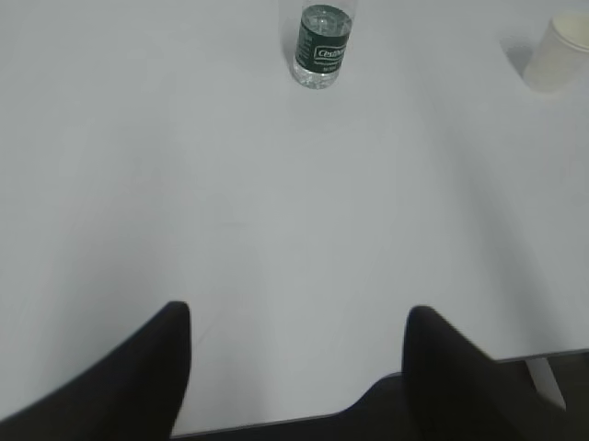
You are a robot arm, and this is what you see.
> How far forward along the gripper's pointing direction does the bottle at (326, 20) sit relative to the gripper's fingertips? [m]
about 0.435 metres
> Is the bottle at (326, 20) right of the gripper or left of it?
right
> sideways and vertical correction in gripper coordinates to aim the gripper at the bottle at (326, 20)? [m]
0.030 metres right and 0.083 metres up
